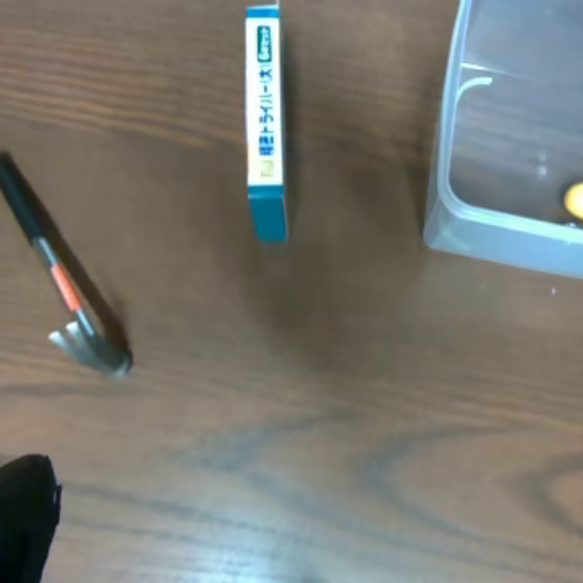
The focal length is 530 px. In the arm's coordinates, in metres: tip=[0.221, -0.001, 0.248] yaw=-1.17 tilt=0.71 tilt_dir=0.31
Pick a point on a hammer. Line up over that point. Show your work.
Hammer: pixel (81, 340)
Spot straight below the gripper: (307, 440)
Gap right in the image ≈ -0.131 m
Gap up in the image ≈ 0.055 m
Image right, in the arm's axes = (cos(yaw), sin(yaw)) = (cos(-1.17), sin(-1.17)) = (0.390, -0.921)
Image up, in the arm's axes = (-sin(yaw), cos(yaw)) = (0.921, 0.390)
Move = gap right * image right + gap up * image up = -0.131 * (0.390, -0.921) + 0.055 * (0.921, 0.390) = (0.000, 0.142) m
Goal = tip + move = (0.221, -0.001) + (0.000, 0.142) = (0.221, 0.141) m
Length of the move = sqrt(0.000^2 + 0.142^2) = 0.142 m
Lined up before moving (within 0.02 m)? 0.142 >= 0.02, so no
